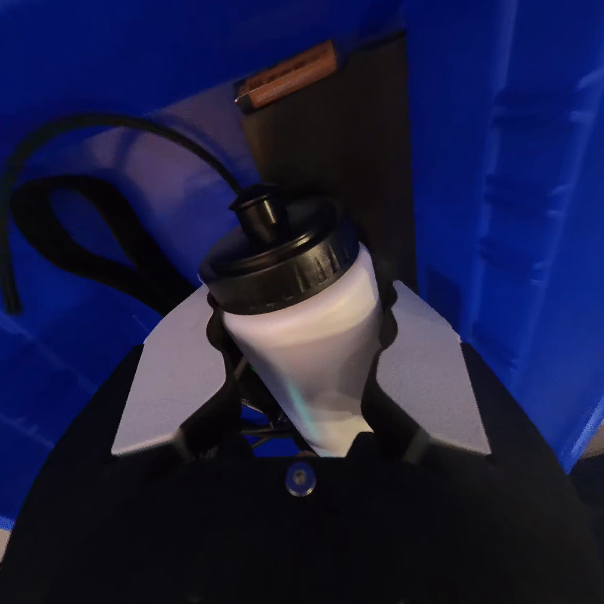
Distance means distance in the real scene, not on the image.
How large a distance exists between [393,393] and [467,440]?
1.8 centimetres

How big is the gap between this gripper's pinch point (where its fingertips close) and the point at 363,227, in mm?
47

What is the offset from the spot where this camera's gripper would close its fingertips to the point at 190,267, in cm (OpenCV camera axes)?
(-6.6, -1.0, 0.8)

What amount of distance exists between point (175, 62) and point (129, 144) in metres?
0.052

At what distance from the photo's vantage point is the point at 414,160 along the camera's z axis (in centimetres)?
12.4

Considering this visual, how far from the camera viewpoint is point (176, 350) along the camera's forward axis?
8.3 cm

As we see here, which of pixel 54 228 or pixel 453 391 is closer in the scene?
pixel 453 391

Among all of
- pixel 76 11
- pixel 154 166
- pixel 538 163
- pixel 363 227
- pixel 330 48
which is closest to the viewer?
pixel 76 11

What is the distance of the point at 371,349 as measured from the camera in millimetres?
109

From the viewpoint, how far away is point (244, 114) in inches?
4.37

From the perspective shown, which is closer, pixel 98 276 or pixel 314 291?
pixel 314 291

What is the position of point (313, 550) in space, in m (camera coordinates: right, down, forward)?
(0.002, 0.040, 0.040)

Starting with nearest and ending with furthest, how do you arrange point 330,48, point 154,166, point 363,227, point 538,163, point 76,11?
point 76,11, point 538,163, point 330,48, point 154,166, point 363,227

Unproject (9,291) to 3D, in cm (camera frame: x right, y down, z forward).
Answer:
(-11.6, -0.4, 10.1)

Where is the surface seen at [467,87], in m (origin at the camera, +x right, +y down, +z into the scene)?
(0.055, -0.071, 0.083)

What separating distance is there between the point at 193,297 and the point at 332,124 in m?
0.100

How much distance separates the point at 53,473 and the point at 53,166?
12.8cm

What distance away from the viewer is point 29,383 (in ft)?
0.346

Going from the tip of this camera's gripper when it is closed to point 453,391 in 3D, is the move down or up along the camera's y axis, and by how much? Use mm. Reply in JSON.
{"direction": "down", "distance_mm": 35}

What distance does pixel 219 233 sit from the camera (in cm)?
14.1

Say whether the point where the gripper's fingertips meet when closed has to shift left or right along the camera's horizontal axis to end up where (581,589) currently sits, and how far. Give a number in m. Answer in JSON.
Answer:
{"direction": "right", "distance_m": 0.044}

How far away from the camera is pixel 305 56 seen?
0.098 meters

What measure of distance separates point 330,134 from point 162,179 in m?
0.083

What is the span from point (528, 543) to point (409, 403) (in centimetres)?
2.9

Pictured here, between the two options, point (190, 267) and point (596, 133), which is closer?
point (596, 133)

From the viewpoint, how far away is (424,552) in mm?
40

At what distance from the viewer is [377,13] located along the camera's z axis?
0.090 metres
